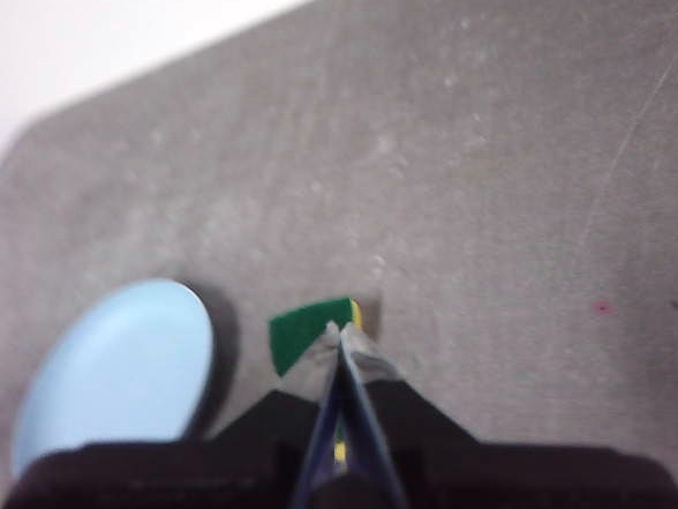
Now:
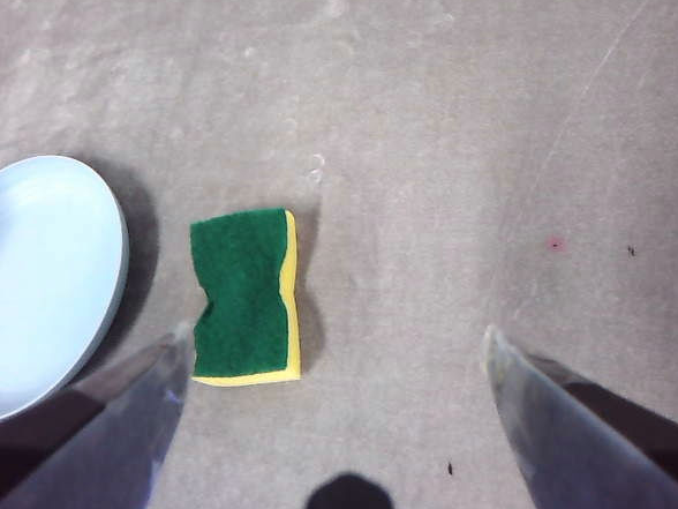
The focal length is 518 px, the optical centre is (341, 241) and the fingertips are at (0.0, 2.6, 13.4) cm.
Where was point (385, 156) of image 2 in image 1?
[436, 250]
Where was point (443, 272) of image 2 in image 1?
[499, 344]
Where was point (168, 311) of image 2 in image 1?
[248, 404]
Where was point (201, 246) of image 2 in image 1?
[277, 337]
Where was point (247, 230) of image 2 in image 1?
[317, 318]
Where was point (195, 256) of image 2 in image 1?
[272, 347]
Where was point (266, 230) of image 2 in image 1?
[334, 316]
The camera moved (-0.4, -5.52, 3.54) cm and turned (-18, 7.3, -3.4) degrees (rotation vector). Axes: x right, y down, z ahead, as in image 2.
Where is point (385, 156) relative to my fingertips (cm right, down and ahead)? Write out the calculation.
Same point in image 1: (436, 250)
Lens distortion: small
Corrected for the turn = (436, 250) rotated by (18, -7.3, 3.4) degrees = (375, 88)
Shift in y = 88 - 156 = -68 px
Pixels from centre = 88 - 241 = -153 px
Depth = (focal length * move down - pixels from centre * move ahead) / shift = (518 * (-5.52) - (-153) * 3.54) / (-68) = (-2859.36 - (-541.62)) / (-68) = -2317.74 / (-68) = 34.1 cm
Right of the camera = (x - centre x) * depth / focal length = (385 - 341) * 34.1 / 518 = 2.9 cm
Down from the camera = (y - centre y) * depth / focal length = (156 - 241) * 34.1 / 518 = -5.6 cm
From the fingertips = (right, down, depth) - fingertips = (2.9, -5.6, 34.1) - (0.0, 2.6, 13.4) = (2.9, -8.2, 20.7) cm
If I closed now, would that point be between the fingertips? no
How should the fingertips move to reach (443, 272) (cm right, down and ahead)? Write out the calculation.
Same point in image 1: (499, 344)
Lens distortion: small
Corrected for the turn = (499, 344) rotated by (18, -7.3, 3.4) degrees = (426, 186)
Shift in y = 186 - 272 = -86 px
Pixels from centre = 186 - 241 = -55 px
Depth = (focal length * move down - pixels from centre * move ahead) / shift = (518 * (-5.52) - (-55) * 3.54) / (-86) = (-2859.36 - (-194.7)) / (-86) = -2664.66 / (-86) = 31.0 cm
Right of the camera = (x - centre x) * depth / focal length = (443 - 341) * 31.0 / 518 = 6.1 cm
Down from the camera = (y - centre y) * depth / focal length = (272 - 241) * 31.0 / 518 = 1.9 cm
From the fingertips = (right, down, depth) - fingertips = (6.1, 1.9, 31.0) - (0.0, 2.6, 13.4) = (6.1, -0.7, 17.6) cm
If I closed now, would that point be between the fingertips? no
